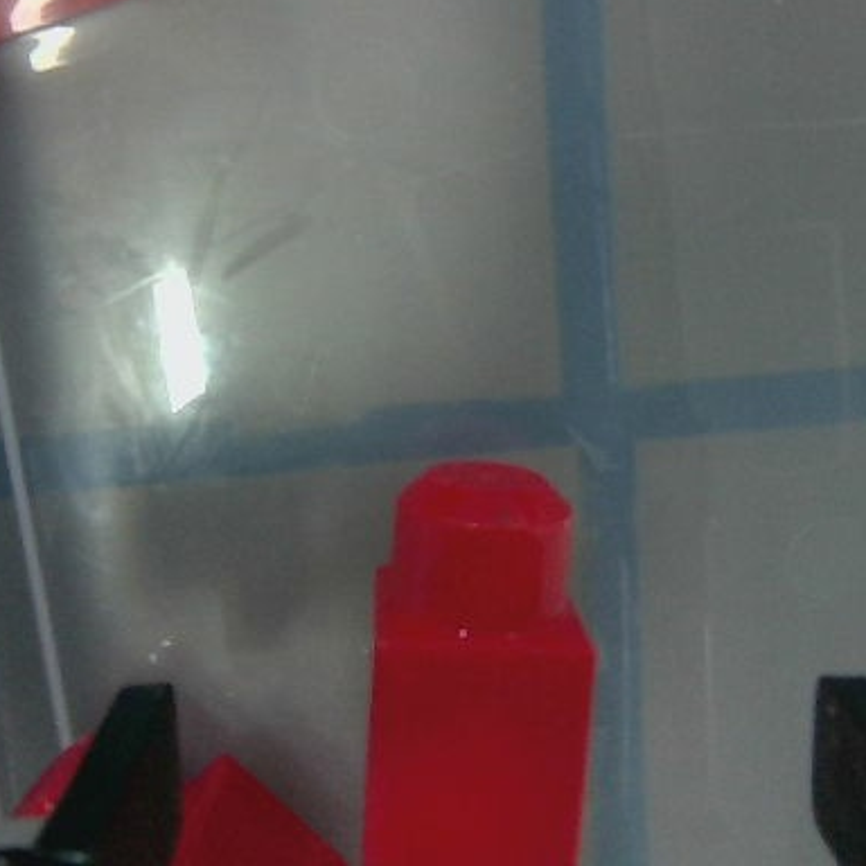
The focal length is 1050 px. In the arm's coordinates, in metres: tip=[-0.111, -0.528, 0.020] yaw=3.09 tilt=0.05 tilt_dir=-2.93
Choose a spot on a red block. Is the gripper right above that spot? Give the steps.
Red block: pixel (483, 664)
Where the gripper would land: (488, 704)
Offset right in the image ≈ -0.003 m
Offset up in the image ≈ 0.013 m
Image right, in the arm's axes = (cos(yaw), sin(yaw)) = (cos(3.09), sin(3.09)) = (-0.999, 0.052)
Image up, in the arm's axes = (-sin(yaw), cos(yaw)) = (-0.052, -0.999)
Move = offset right × image right + offset up × image up = -0.003 × (-0.999, 0.052) + 0.013 × (-0.052, -0.999) = (0.002, -0.013) m
Goal = tip + move = (-0.111, -0.528) + (0.002, -0.013) = (-0.109, -0.541) m
Distance to move = √(0.002² + (-0.013)²) = 0.013 m
Lined up (within 0.02 m)? 0.013 < 0.02, so yes
